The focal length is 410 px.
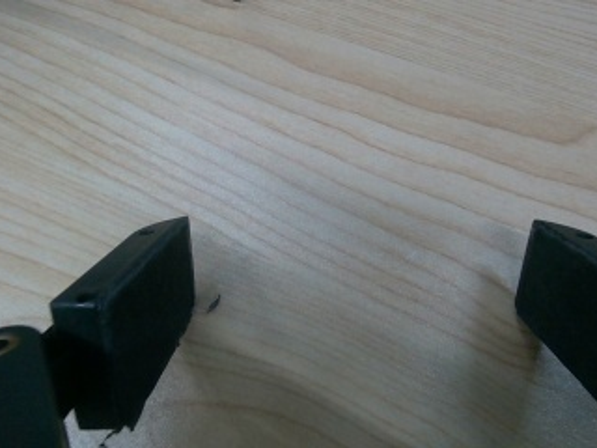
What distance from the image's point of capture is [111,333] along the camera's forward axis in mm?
63

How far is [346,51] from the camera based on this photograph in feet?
0.47

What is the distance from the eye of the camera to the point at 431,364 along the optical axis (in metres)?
0.10

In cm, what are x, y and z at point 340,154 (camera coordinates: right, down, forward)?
(1.3, -2.1, 12.3)

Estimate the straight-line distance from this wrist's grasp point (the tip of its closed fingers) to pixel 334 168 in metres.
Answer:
0.03

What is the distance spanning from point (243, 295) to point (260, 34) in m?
0.10

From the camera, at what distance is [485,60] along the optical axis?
139 mm

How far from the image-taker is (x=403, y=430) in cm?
9.1

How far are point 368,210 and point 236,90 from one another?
0.06 m

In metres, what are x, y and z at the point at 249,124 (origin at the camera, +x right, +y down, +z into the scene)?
(-0.016, -0.032, 0.130)

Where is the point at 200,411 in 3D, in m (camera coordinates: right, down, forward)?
(-0.023, 0.043, 0.095)

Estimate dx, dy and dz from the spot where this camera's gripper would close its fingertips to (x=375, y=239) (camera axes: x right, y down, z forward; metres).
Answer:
(0.008, -0.002, -0.002)

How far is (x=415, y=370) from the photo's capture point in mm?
96

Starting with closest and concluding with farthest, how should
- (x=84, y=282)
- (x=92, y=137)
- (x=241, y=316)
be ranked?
(x=84, y=282) < (x=241, y=316) < (x=92, y=137)

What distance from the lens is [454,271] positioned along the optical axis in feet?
0.35

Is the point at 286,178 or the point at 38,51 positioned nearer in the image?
the point at 286,178

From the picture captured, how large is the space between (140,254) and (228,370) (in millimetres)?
40

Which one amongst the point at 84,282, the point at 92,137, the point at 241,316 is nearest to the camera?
the point at 84,282

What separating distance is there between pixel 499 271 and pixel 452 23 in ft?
0.32

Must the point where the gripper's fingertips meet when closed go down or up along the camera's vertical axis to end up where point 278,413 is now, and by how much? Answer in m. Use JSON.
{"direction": "down", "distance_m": 0.037}

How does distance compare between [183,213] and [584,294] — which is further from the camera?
[183,213]

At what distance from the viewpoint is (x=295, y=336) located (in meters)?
0.10

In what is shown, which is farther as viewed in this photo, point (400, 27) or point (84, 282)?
point (400, 27)

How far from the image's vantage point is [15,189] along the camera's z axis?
0.404 ft

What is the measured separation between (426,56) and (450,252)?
0.244ft

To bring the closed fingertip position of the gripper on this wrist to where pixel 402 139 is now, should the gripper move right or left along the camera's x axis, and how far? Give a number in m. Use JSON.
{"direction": "right", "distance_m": 0.019}

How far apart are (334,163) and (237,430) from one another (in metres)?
0.08
